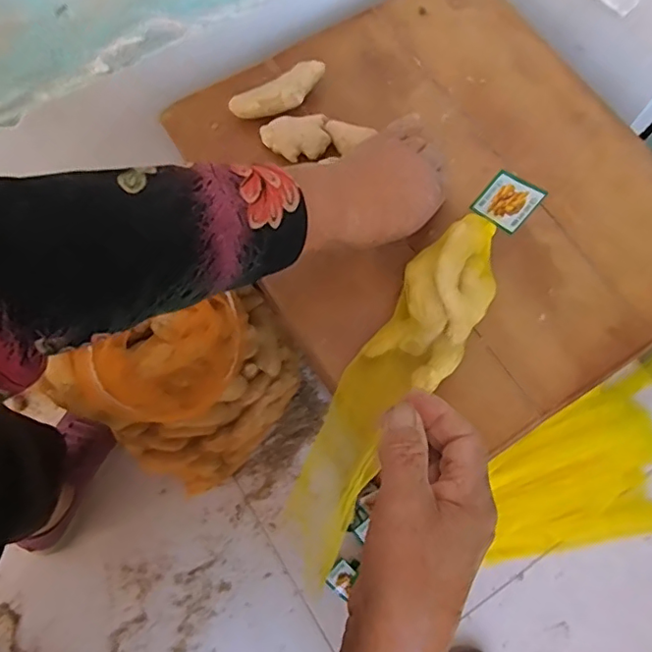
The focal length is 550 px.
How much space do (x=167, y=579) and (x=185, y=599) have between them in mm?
35

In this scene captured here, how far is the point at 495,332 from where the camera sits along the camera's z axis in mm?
428

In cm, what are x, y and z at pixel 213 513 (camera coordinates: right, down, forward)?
(-15.4, 25.6, 75.7)

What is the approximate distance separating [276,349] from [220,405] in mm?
96

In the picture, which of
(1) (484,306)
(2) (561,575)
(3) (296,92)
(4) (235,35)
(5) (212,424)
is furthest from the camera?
(2) (561,575)

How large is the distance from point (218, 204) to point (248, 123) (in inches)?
8.49

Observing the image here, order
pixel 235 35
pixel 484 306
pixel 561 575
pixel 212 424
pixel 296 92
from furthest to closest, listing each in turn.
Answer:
pixel 561 575
pixel 212 424
pixel 235 35
pixel 296 92
pixel 484 306

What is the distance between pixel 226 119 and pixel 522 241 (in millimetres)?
275

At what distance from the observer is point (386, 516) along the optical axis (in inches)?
9.99

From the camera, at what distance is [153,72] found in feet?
1.649

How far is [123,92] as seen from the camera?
50.3cm

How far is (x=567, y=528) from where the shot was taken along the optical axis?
2.462ft

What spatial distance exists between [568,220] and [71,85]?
438mm

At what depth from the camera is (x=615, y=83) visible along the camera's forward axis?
1.838 ft

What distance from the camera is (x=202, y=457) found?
70.2 centimetres

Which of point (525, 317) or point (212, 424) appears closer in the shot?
point (525, 317)

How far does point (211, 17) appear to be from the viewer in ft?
1.607

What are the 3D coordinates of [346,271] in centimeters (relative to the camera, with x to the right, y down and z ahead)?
(1.6, -4.3, 43.8)

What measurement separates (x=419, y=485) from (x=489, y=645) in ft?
1.932

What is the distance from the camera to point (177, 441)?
67.3 centimetres

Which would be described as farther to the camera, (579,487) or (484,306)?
(579,487)

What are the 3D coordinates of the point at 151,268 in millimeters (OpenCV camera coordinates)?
(-91, -30, 289)
